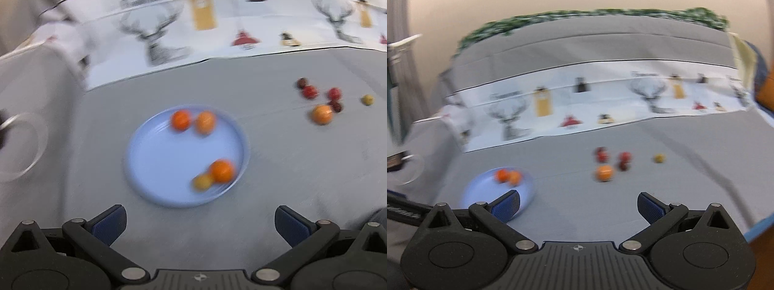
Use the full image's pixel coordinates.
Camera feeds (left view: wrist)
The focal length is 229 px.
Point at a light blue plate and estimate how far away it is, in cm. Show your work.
Location: (160, 167)
Endpoints: (126, 154), (247, 159)
Span in the image = sqrt((247 - 126)^2 + (159 - 154)^2) = 121 px
Actual span: about 20.1 cm
Depth = focal length * actual span / span in the image = 229 * 20.1 / 121 = 38.0 cm
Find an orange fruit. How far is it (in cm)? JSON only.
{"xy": [321, 114], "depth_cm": 40.0}
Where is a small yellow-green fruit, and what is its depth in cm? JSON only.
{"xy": [367, 99], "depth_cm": 43.1}
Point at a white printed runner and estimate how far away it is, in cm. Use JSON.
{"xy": [240, 20], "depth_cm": 58.8}
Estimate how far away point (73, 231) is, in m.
0.080
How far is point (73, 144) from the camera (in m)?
0.418
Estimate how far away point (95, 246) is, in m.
0.073
